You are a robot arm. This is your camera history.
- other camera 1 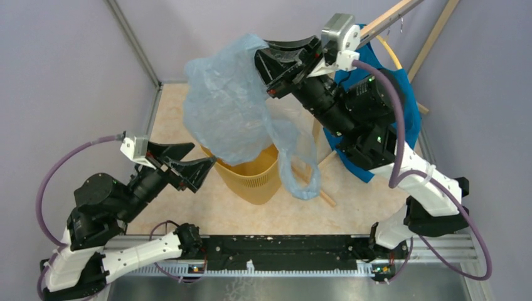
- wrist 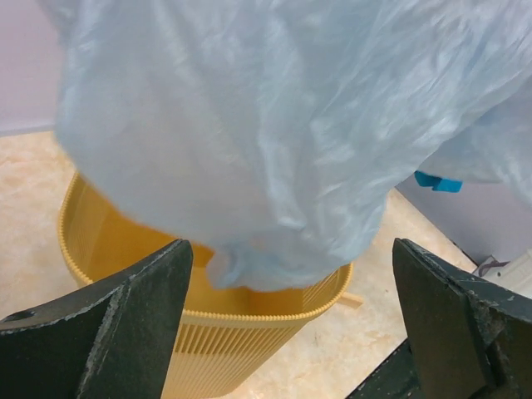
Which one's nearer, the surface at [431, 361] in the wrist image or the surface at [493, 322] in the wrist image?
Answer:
the surface at [493, 322] in the wrist image
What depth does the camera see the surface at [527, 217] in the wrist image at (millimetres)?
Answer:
around 764 millimetres
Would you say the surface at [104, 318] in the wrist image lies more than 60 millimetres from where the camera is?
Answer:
yes
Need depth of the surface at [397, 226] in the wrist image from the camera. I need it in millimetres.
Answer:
around 835 millimetres
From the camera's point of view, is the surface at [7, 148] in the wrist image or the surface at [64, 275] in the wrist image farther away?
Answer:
the surface at [7, 148] in the wrist image
